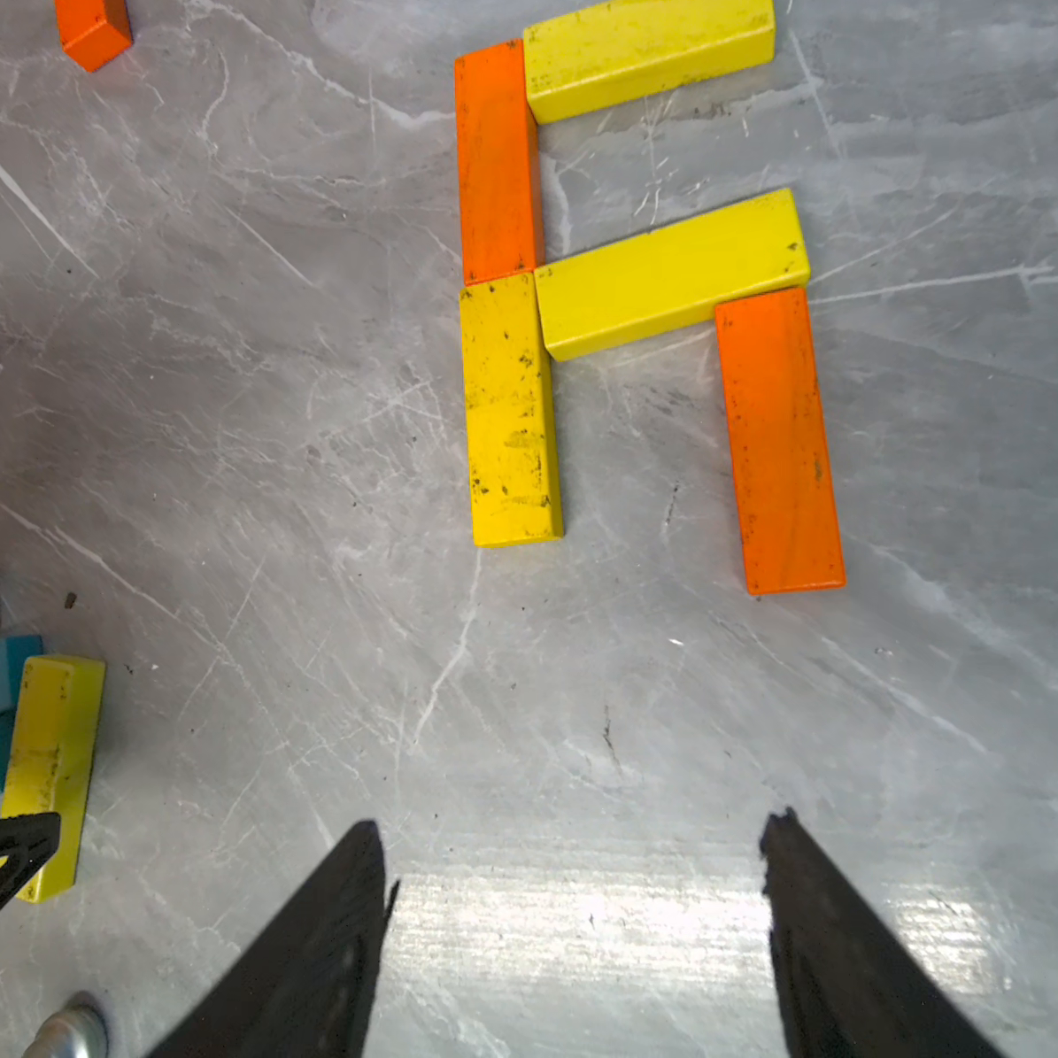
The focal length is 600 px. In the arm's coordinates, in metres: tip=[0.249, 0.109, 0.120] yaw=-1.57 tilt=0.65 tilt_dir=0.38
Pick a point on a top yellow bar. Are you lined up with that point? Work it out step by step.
Top yellow bar: pixel (648, 55)
Going straight down, the gripper lands at: (668, 724)
Error right in the picture ≈ -0.002 m
Error up in the picture ≈ 0.218 m
Picture right, in the arm's axes = (cos(yaw), sin(yaw)) = (cos(-1.57), sin(-1.57)) = (0.001, -1.000)
Picture up, in the arm's axes = (-sin(yaw), cos(yaw)) = (1.000, 0.001)
Move = error right × picture right + error up × picture up = -0.002 × (0.001, -1.000) + 0.218 × (1.000, 0.001) = (0.218, 0.002) m
Goal = tip + move = (0.249, 0.109) + (0.218, 0.002) = (0.467, 0.111) m
Distance to move = √(0.218² + 0.002²) = 0.218 m
Lined up (within 0.02 m)? 0.218 ≥ 0.02, so no
